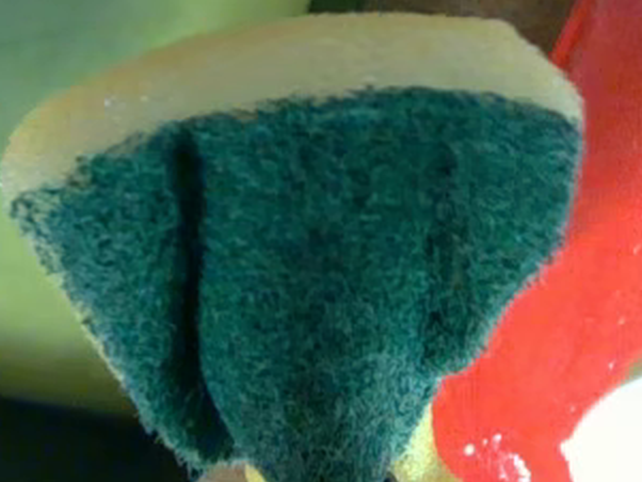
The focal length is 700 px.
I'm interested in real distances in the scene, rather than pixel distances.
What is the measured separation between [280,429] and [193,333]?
15mm

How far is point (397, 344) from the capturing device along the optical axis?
0.075m

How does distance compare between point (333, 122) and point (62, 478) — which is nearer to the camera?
point (333, 122)

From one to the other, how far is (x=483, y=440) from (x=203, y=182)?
0.223 meters

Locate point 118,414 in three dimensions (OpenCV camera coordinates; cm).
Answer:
(-6.7, 5.8, 23.0)

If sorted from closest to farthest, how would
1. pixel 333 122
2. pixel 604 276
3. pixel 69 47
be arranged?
1. pixel 333 122
2. pixel 69 47
3. pixel 604 276

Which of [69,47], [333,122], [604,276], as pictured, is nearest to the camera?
[333,122]

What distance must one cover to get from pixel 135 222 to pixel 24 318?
0.166m

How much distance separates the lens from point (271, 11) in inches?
8.06

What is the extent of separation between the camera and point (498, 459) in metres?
0.266

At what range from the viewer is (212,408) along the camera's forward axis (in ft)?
0.266

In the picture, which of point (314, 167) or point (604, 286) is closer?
point (314, 167)

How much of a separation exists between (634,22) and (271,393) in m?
0.206

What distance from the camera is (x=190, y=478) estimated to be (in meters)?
0.202

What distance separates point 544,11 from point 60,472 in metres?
0.206

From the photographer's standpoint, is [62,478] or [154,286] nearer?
[154,286]

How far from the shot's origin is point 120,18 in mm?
198

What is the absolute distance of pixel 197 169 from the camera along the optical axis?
69mm

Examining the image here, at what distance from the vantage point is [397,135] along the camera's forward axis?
69 millimetres

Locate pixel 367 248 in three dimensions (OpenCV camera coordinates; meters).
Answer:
(0.005, 0.001, 0.072)

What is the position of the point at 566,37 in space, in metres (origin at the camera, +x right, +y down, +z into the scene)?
(0.079, -0.066, 0.223)

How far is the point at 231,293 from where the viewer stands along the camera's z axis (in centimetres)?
7.4
